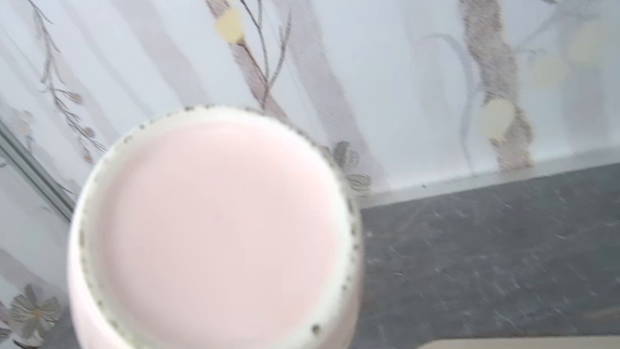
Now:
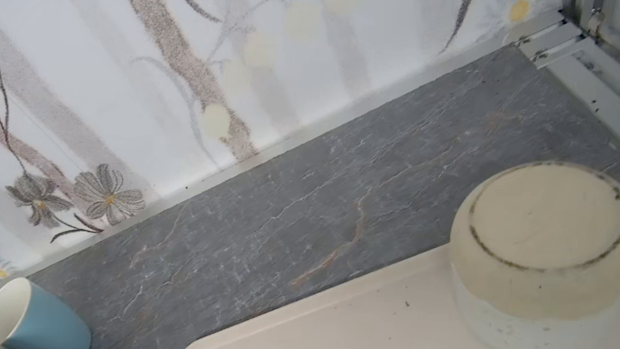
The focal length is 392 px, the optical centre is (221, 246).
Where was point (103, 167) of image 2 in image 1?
[343, 145]
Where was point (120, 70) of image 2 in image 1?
[409, 45]
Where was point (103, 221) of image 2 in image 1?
hidden
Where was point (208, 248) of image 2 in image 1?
[458, 250]
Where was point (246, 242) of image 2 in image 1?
[516, 255]
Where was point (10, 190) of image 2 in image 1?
hidden
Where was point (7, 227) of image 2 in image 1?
hidden
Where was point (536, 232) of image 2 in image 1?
out of view
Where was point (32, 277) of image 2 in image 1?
hidden
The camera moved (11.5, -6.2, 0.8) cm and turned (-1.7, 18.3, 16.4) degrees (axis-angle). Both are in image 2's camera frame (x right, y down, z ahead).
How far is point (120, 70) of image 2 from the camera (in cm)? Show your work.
In image 1: (409, 45)
Lens distortion: small, but non-square pixels can throw off triangulation
Estimated depth ≈ 46.0 cm
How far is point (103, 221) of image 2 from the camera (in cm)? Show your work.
In image 1: hidden, so can't triangulate
Estimated depth ≈ 63.2 cm
